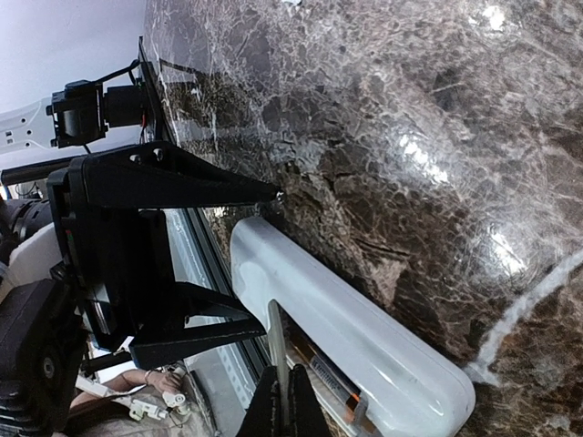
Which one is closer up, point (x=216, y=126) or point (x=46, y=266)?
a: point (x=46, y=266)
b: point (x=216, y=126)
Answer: a
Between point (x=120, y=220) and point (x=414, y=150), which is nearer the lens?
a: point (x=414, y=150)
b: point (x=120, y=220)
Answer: a
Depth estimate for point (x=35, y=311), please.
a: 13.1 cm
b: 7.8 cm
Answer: b
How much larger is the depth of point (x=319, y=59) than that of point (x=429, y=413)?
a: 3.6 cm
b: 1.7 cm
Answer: a
